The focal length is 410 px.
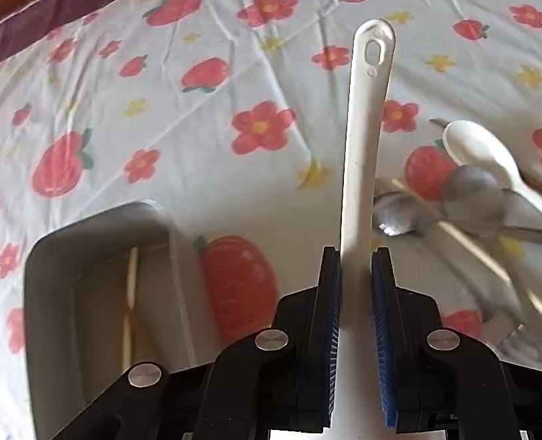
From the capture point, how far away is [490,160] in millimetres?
254

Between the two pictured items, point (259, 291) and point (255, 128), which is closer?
point (259, 291)

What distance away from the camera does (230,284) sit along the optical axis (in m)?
0.27

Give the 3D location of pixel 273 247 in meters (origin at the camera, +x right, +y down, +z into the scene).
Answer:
(0.001, 0.018, 0.274)

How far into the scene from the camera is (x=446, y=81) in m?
0.31

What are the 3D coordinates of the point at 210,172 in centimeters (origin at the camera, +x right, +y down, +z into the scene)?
(-4.8, -3.6, 31.8)

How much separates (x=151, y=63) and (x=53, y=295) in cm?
26.5

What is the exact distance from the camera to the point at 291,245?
27.2cm

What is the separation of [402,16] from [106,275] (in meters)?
0.36

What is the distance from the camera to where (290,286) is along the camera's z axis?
258 mm

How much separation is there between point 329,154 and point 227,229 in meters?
0.09

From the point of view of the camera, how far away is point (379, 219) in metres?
0.26

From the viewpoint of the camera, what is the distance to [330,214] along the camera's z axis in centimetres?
27.5

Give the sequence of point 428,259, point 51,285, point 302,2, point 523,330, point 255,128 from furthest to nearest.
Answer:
point 302,2 → point 255,128 → point 51,285 → point 428,259 → point 523,330

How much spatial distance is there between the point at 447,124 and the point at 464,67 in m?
0.07

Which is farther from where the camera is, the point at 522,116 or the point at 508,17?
the point at 508,17

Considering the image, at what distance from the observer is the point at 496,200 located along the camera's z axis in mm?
242
